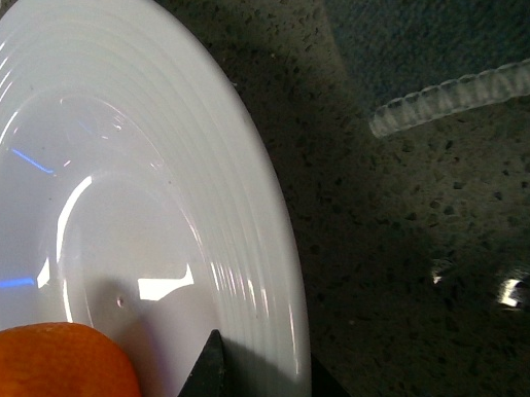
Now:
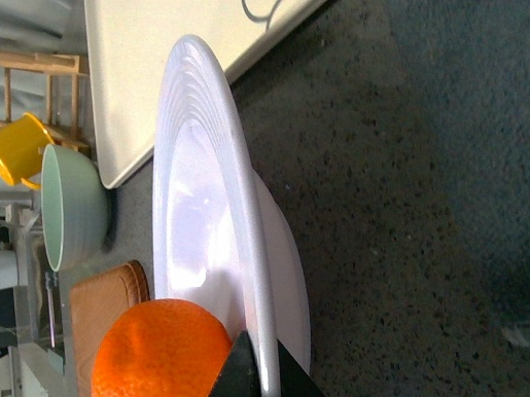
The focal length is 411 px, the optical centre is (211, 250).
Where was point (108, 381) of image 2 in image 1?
moved
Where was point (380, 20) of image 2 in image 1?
out of view
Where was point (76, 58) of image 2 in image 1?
out of view
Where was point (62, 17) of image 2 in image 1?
out of view
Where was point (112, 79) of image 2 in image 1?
out of view
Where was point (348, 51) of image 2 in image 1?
out of view
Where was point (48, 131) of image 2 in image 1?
out of view
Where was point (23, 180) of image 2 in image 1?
out of view
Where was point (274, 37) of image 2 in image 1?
out of view
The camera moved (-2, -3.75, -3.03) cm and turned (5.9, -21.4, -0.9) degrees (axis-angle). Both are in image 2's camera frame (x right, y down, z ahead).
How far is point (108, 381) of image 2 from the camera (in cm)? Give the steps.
Match in image 1: it moved, so can't triangulate
Estimated depth ≈ 14.6 cm
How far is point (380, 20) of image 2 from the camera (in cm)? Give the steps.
Match in image 1: out of view, so can't triangulate
Estimated depth ≈ 14.4 cm
